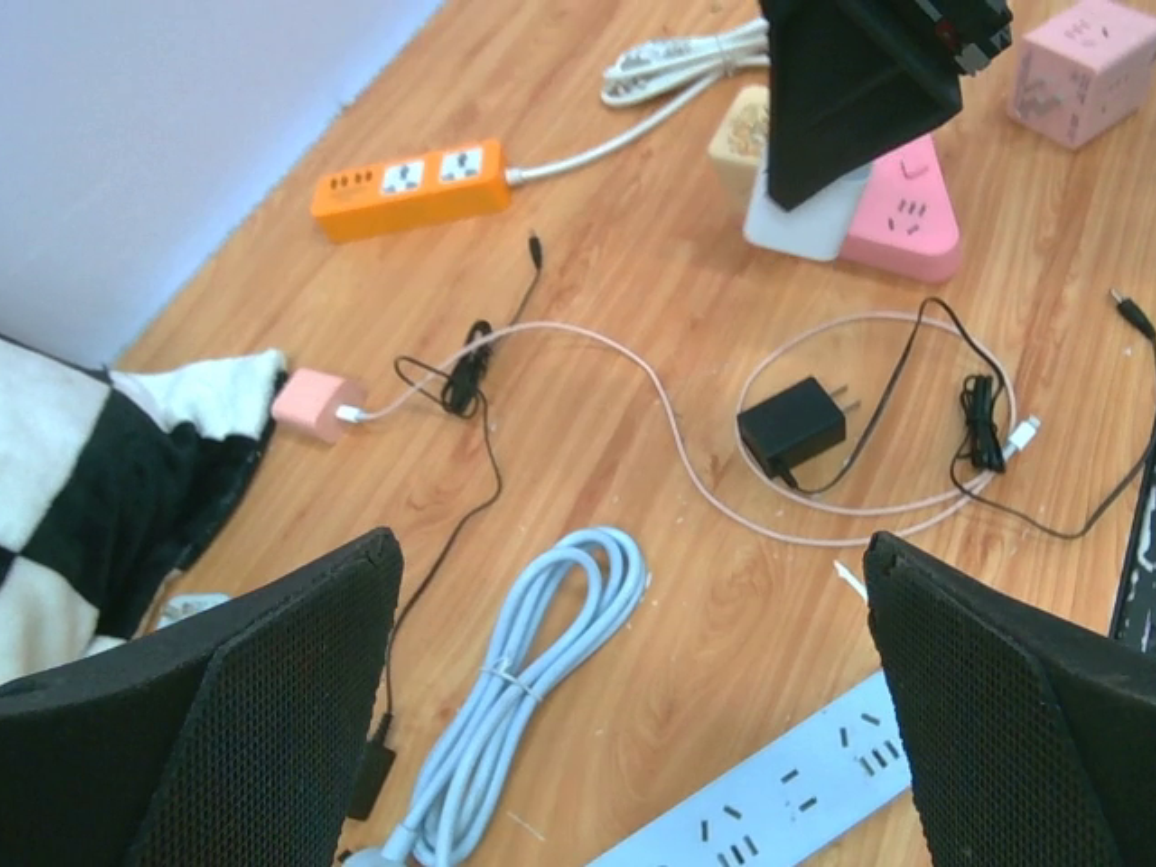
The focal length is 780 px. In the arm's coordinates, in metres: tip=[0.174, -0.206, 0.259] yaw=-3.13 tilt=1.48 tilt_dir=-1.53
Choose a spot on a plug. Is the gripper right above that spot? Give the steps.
Plug: at (793, 423)
Going straight down, the gripper lands at: (762, 779)
Error right in the image ≈ 0.030 m
Error up in the image ≈ 0.177 m
Image right, in the arm's axes = (cos(yaw), sin(yaw)) = (cos(-3.13), sin(-3.13)) = (-1.000, -0.012)
Image up, in the arm's axes = (-sin(yaw), cos(yaw)) = (0.012, -1.000)
Move = error right × image right + error up × image up = 0.030 × (-1.000, -0.012) + 0.177 × (0.012, -1.000) = (-0.028, -0.177) m
New position = tip + move = (0.174, -0.206) + (-0.028, -0.177) = (0.146, -0.383) m
Length of the move = √((-0.028)² + (-0.177)²) = 0.179 m
Lined up (within 0.02 m)? 0.179 ≥ 0.02, so no
